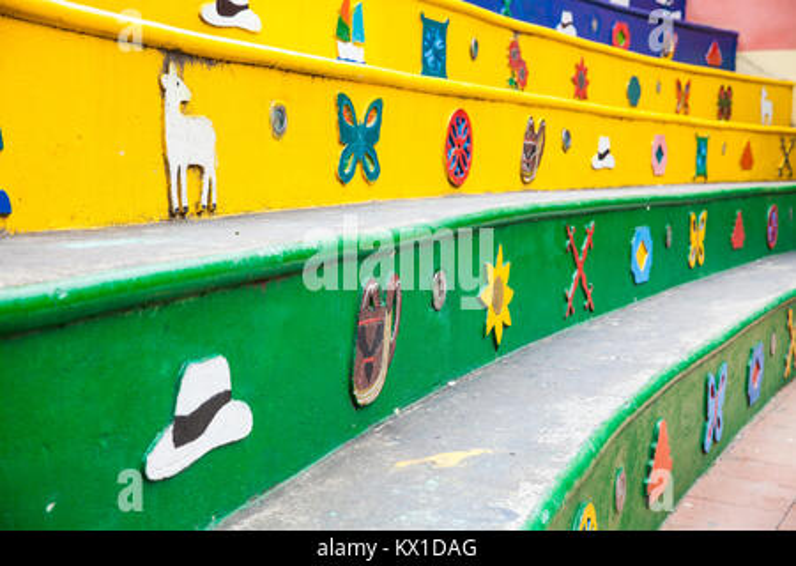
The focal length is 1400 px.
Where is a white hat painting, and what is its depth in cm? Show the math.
Position in the image: (199, 420)
Edges: (156, 480), (229, 365)
Size in pixels = sqrt((229 - 156)^2 + (480 - 365)^2) = 136 px
True size: about 23.2 cm
Distance = focal length * true size / size in pixels = 1400 * 23.2 / 136 = 238.8 cm
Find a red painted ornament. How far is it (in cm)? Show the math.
Position in the image: (579, 269)
Edges: (574, 313), (588, 225)
Size in pixels = sqrt((588 - 574)^2 + (313 - 225)^2) = 89 px
True size: about 25.3 cm
Distance = focal length * true size / size in pixels = 1400 * 25.3 / 89 = 398.0 cm
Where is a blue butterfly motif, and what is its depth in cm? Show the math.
Position in the image: (359, 138)
Edges: (342, 92), (365, 177)
Size in pixels = sqrt((365 - 342)^2 + (177 - 92)^2) = 88 px
True size: about 22.0 cm
Distance = focal length * true size / size in pixels = 1400 * 22.0 / 88 = 350.0 cm
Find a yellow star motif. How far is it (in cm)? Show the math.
Position in the image: (497, 298)
Edges: (497, 344), (499, 246)
Size in pixels = sqrt((499 - 497)^2 + (344 - 246)^2) = 98 px
True size: about 23.9 cm
Distance = focal length * true size / size in pixels = 1400 * 23.9 / 98 = 341.4 cm
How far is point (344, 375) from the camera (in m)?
2.763
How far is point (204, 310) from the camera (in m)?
2.387
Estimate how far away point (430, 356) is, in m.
3.114
